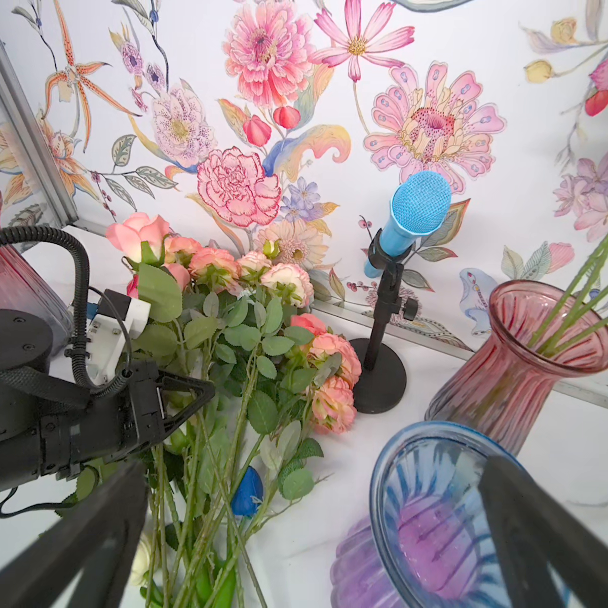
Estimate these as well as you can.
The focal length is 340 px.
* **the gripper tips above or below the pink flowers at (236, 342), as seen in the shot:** below
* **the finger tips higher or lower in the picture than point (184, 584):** higher
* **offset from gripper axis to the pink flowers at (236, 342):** 0.101 meters to the left, then 0.165 meters down
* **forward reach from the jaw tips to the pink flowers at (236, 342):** 0.305 meters
